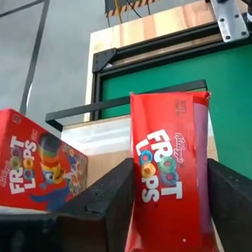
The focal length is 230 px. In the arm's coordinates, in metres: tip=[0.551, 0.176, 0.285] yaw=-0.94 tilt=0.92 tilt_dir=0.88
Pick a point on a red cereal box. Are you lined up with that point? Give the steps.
Red cereal box: at (172, 174)
Spot straight below the gripper: (170, 167)
Offset right in the picture ≈ 0.004 m
Offset up in the picture ≈ -0.008 m
Picture right, in the arm's axes = (cos(yaw), sin(yaw)) = (cos(-0.94), sin(-0.94)) = (0.590, -0.808)
Picture up, in the arm's axes = (-sin(yaw), cos(yaw)) = (0.808, 0.590)
Move = offset right × picture right + offset up × picture up = 0.004 × (0.590, -0.808) + (-0.008) × (0.808, 0.590) = (-0.004, -0.008) m
Target = tip + move = (0.551, 0.176) + (-0.004, -0.008) = (0.547, 0.168) m
Distance to move = √((-0.004)² + (-0.008)²) = 0.009 m
Lined up (within 0.02 m)? 0.009 < 0.02, so yes
